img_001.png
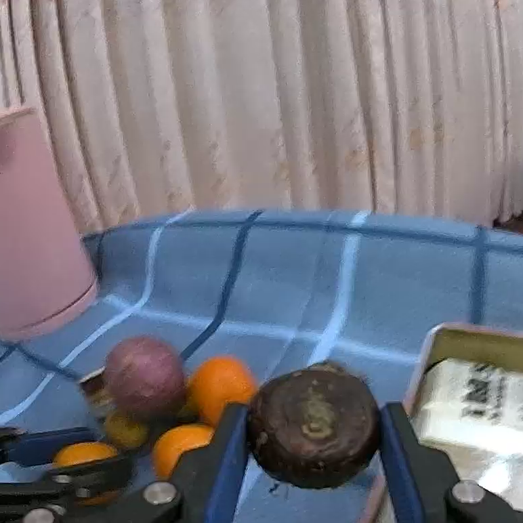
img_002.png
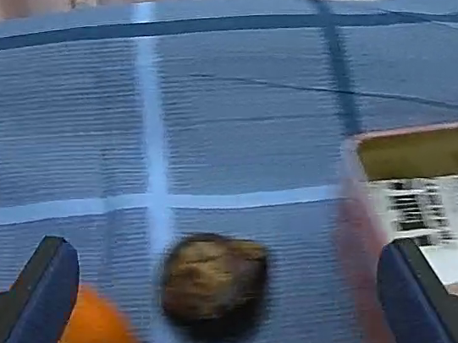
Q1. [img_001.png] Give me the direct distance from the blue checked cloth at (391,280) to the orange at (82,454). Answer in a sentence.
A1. The direct distance between the blue checked cloth at (391,280) and the orange at (82,454) works out to 24.6 centimetres.

